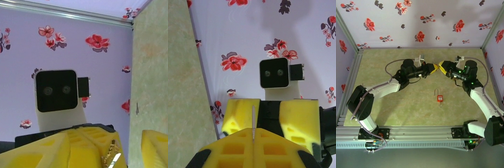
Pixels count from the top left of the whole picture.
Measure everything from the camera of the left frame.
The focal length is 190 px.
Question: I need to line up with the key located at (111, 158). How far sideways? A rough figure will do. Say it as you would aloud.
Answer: Right: four millimetres

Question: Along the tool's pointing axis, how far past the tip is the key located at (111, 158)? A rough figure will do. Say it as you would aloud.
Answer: Six millimetres

